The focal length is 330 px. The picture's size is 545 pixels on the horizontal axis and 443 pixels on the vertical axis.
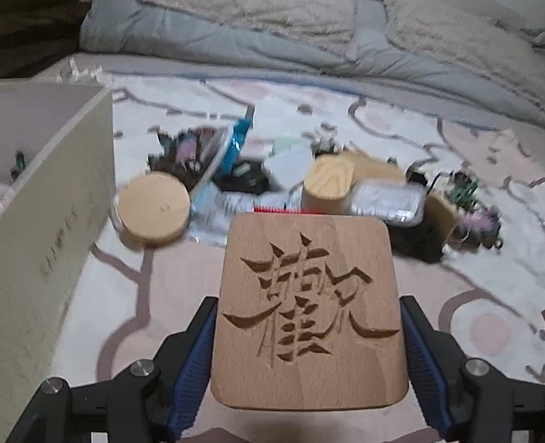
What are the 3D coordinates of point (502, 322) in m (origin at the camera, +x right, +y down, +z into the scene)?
(0.202, 0.092, 0.232)

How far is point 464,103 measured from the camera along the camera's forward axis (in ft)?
2.673

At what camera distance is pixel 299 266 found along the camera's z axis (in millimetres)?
117

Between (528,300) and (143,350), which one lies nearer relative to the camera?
(143,350)

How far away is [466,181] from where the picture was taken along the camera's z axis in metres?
0.360

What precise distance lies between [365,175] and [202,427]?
29.4 cm

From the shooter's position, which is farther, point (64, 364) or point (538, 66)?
point (538, 66)

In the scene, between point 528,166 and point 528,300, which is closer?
point 528,300

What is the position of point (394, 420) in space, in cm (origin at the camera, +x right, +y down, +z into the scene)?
(7.4, 12.7, 17.1)

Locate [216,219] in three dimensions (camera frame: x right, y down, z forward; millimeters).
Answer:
(-51, -1, 296)

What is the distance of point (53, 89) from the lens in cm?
23.7

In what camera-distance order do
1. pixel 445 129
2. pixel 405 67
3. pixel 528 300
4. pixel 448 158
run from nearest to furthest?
pixel 528 300 → pixel 448 158 → pixel 445 129 → pixel 405 67

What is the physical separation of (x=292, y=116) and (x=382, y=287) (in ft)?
1.403

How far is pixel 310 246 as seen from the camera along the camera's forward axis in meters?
0.121

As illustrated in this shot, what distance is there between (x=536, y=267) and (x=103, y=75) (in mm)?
747

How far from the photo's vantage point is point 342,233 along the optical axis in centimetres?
12.3

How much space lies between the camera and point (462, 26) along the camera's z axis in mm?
791

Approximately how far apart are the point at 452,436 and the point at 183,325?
0.193m

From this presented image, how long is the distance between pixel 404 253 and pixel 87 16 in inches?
35.76

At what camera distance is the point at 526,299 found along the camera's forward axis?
0.834ft

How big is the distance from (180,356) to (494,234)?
0.361 m

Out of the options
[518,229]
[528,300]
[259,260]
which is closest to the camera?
[259,260]

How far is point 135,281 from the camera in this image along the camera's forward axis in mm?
245
